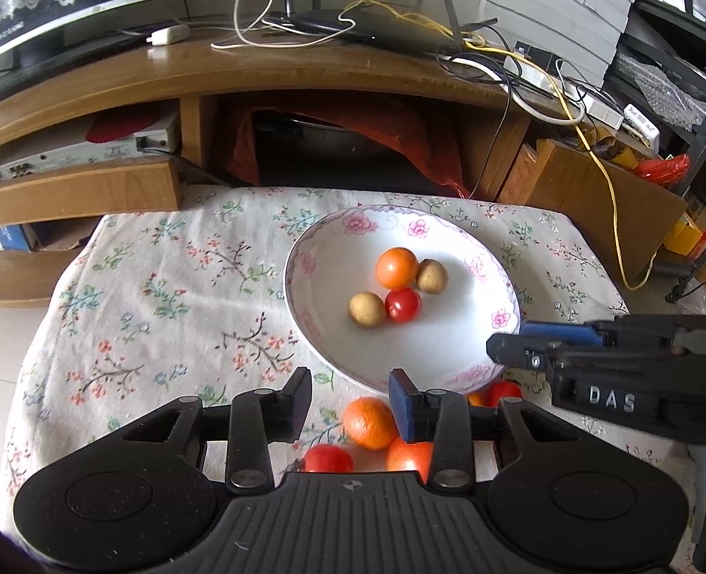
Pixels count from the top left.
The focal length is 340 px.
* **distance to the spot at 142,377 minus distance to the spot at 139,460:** 14 centimetres
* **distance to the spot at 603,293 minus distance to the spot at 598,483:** 27 centimetres
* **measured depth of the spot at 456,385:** 21 centimetres
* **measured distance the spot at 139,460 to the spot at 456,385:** 19 centimetres
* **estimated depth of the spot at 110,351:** 20 centimetres
